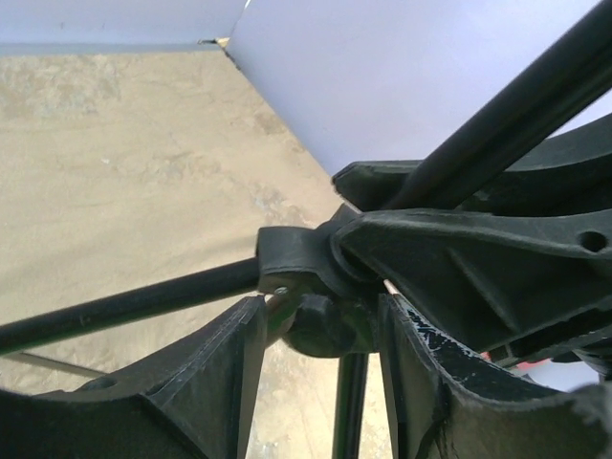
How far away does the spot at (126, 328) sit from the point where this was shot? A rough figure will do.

About 35 cm.

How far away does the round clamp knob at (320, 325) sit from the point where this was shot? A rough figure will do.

About 14 cm.

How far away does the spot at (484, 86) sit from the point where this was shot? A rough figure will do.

About 50 cm.

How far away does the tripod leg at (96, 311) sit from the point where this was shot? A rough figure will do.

About 17 cm.

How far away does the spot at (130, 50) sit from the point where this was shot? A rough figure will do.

About 56 cm.

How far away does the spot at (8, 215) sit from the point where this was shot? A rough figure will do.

About 35 cm.

